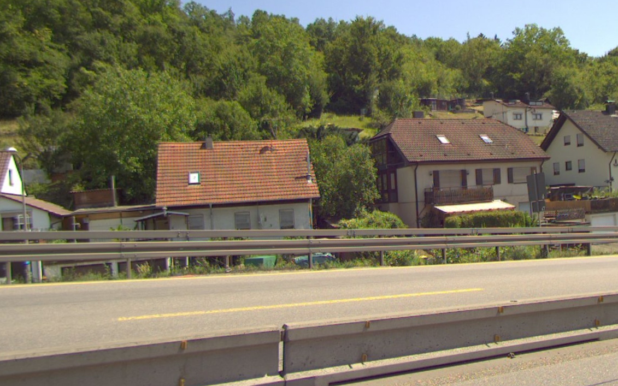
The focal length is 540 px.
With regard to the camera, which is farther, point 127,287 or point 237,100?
point 237,100

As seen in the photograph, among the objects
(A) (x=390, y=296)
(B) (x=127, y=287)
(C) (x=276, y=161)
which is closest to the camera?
(A) (x=390, y=296)

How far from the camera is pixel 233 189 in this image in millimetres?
37605

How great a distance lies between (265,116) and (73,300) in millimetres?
47471

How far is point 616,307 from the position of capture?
5.87 metres

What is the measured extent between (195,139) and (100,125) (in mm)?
8963

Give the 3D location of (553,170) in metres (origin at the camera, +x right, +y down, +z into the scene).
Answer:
(28.77, -2.66, 60.09)

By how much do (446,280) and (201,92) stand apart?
57591 mm

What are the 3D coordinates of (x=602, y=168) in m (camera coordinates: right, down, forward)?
(30.76, -2.55, 52.93)

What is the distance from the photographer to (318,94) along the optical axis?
262 feet

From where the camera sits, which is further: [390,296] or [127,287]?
[127,287]

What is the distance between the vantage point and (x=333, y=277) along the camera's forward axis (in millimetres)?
10702

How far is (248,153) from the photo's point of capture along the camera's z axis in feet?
132

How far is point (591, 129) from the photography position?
5408 cm

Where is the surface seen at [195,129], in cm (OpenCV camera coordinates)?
(-947, -524, 4793)

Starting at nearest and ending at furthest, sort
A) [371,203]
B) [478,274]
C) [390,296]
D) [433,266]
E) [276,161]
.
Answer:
[390,296], [478,274], [433,266], [276,161], [371,203]

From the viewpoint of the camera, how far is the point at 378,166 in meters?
42.4

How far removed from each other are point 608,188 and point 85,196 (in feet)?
139

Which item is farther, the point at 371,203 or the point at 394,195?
the point at 371,203

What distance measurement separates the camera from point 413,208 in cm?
3939

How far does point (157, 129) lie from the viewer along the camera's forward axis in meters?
45.6

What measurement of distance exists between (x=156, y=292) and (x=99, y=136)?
39652 millimetres

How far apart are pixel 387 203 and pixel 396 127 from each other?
19.6 feet
